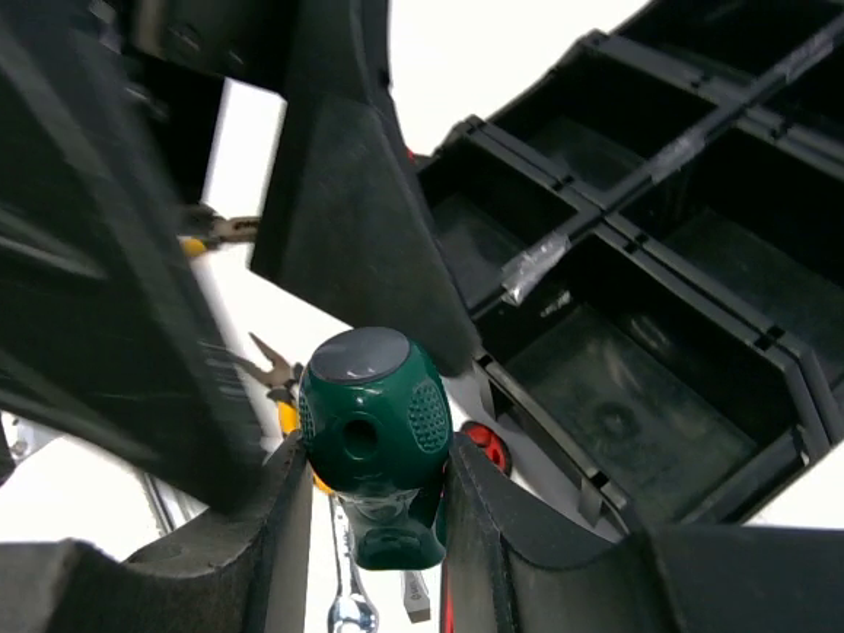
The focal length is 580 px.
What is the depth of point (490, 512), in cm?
8.9
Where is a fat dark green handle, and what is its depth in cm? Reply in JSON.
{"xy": [375, 419], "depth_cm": 12.2}
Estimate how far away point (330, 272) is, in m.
0.160
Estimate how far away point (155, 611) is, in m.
0.032
